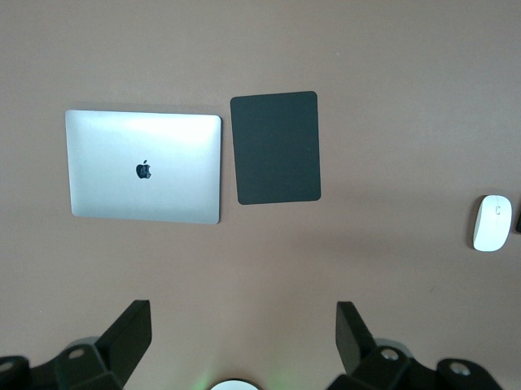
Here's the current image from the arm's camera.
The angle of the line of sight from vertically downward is 10 degrees.
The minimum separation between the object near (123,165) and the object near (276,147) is 2.1 centimeters.
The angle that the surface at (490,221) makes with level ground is 3 degrees.
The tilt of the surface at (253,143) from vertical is 89 degrees.
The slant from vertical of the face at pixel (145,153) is 89 degrees.
